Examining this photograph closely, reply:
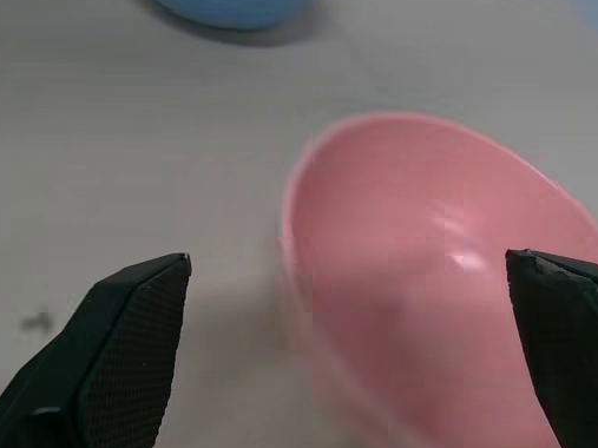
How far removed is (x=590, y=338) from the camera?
69mm

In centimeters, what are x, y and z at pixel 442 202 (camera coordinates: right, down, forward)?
(6.9, -1.0, 22.2)

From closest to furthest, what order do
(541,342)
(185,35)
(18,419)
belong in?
1. (18,419)
2. (541,342)
3. (185,35)

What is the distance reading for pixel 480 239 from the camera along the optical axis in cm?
22.0

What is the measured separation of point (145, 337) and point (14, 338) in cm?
9.7

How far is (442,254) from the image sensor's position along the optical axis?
0.706 feet

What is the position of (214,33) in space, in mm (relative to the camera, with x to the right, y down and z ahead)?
(-50, -113, 275)

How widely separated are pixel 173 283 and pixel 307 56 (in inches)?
9.32

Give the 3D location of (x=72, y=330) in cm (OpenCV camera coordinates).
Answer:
(-3.3, 1.6, 6.9)

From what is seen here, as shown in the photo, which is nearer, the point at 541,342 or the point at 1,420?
the point at 1,420

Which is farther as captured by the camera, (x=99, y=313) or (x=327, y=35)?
(x=327, y=35)

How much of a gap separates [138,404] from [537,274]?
75 mm

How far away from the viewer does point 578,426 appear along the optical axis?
0.238 ft

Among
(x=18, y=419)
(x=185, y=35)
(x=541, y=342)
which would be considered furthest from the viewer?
(x=185, y=35)

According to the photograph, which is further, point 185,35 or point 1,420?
point 185,35

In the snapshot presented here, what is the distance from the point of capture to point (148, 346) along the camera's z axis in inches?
3.05

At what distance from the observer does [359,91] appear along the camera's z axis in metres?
0.293

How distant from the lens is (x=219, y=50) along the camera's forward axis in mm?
269

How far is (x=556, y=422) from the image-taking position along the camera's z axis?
0.267ft

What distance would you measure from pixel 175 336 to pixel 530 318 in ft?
0.233

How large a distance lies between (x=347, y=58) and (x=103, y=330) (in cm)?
28.1

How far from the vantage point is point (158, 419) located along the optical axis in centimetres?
8.2

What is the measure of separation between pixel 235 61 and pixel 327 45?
76 millimetres
